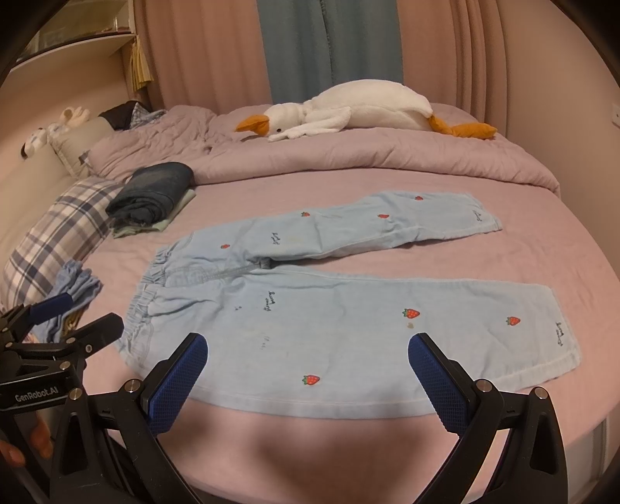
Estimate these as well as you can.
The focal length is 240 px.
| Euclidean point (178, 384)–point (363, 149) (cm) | 61 |
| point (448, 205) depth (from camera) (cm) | 41 |
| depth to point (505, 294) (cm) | 25 |
